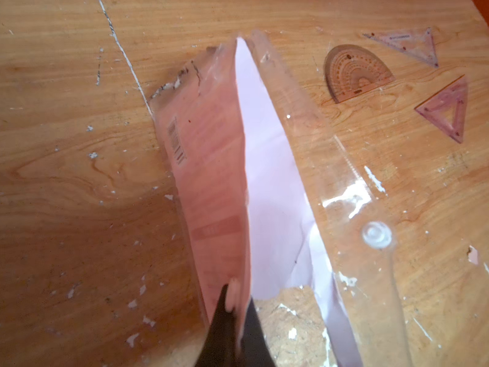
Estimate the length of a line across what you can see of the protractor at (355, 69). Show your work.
True span: about 5.8 cm
Endpoints: (345, 44), (365, 92)
Span in the image = sqrt((365 - 345)^2 + (92 - 44)^2) = 52 px
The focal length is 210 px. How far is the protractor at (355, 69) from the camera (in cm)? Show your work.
Distance from the camera = focal length * true span / span in the image = 210 * 5.8 / 52 = 23.4 cm
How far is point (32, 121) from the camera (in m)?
0.131
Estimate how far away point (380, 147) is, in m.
0.204
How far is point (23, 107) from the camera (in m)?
0.132
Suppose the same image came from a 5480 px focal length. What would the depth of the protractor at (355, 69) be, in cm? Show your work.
Distance from the camera = focal length * true span / span in the image = 5480 * 5.8 / 52 = 611.2 cm
